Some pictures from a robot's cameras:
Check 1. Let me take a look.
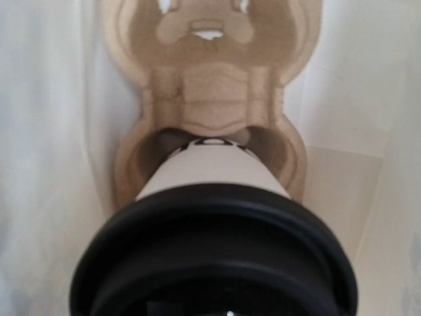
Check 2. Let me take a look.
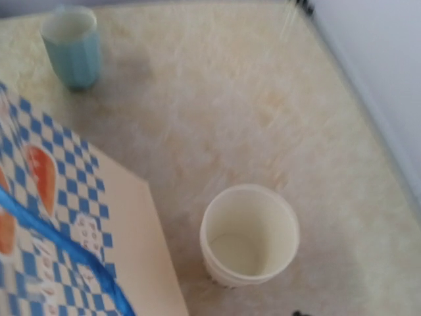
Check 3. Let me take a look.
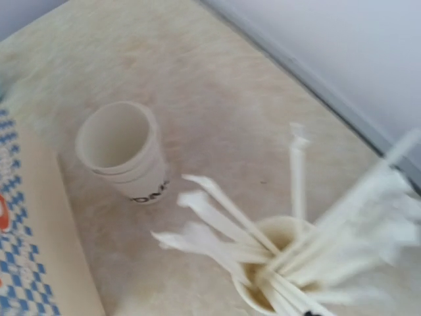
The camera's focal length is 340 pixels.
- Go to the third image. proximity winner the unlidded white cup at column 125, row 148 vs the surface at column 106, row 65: The unlidded white cup at column 125, row 148
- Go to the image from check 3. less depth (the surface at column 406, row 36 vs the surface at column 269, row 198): The surface at column 406, row 36
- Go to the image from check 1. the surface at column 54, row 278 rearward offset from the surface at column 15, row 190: 3 cm
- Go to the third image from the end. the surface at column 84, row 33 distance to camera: 18 cm
